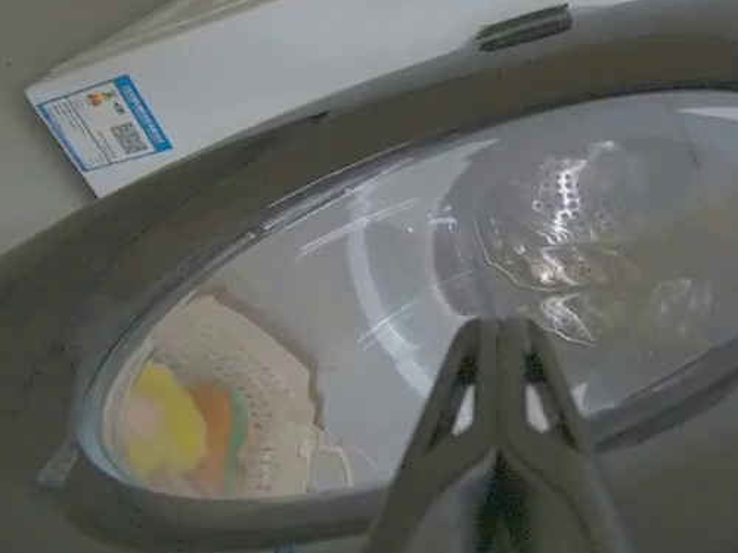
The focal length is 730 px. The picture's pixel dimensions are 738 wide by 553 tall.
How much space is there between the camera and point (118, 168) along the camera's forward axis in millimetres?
717

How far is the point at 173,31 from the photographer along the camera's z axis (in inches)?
25.45

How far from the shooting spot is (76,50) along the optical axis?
75.4 centimetres

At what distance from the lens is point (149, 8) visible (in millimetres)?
833

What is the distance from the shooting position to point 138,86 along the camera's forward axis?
0.663m
